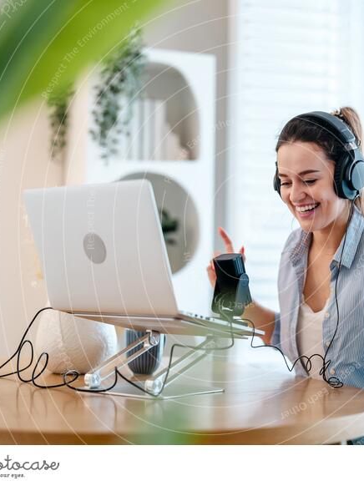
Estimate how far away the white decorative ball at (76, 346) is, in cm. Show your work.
Opposite edges: (34, 341), (117, 341)
Actual size ~ 15.9 cm
Size in pixels = 117 - 34 = 83 px
Focal length ~ 640 px
Distance from the camera = focal length * actual size / size in pixels = 640 * 15.9 / 83 = 122.6 cm
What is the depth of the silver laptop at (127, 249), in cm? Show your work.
Opposite edges: (25, 192), (251, 334)
Actual size ~ 44.1 cm
Size in pixels = sqrt((251 - 25)**2 + (334 - 192)**2) = 267 px
Distance from the camera = focal length * actual size / size in pixels = 640 * 44.1 / 267 = 105.7 cm
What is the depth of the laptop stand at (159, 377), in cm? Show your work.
Opposite edges: (76, 388), (212, 338)
Actual size ~ 25.3 cm
Size in pixels = sqrt((212 - 76)**2 + (388 - 338)**2) = 145 px
Distance from the camera = focal length * actual size / size in pixels = 640 * 25.3 / 145 = 111.7 cm
